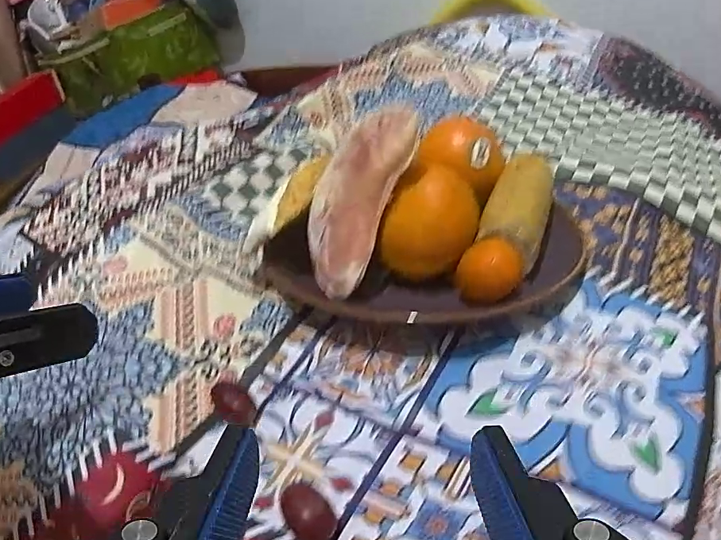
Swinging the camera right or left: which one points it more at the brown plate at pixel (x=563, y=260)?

right

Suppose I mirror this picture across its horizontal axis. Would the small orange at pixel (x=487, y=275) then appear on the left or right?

right

